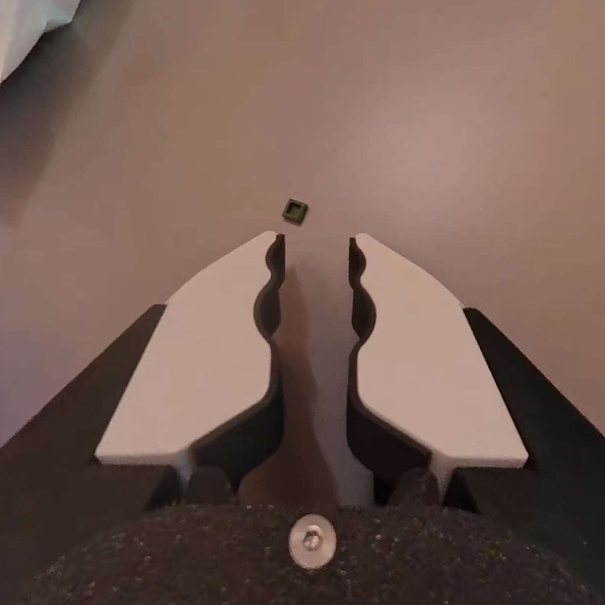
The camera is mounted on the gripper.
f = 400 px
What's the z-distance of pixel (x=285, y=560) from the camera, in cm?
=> 5.1
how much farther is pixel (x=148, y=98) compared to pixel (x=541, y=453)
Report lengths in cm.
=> 12.3
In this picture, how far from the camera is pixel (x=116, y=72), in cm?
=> 19.6
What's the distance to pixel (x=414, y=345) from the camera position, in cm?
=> 8.4
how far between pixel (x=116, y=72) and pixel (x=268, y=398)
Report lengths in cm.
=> 20.1
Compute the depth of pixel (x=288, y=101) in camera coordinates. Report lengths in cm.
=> 16.7
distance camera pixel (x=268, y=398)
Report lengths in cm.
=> 7.4
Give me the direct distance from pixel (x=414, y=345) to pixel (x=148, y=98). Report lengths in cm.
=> 17.9
